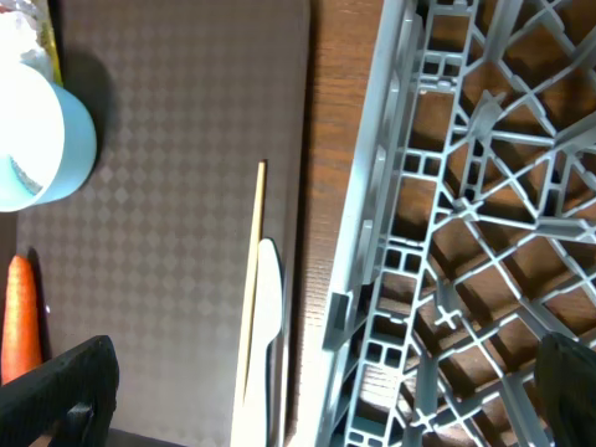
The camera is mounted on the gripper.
The distance from the fingertips to the orange carrot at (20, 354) is 387 millimetres.
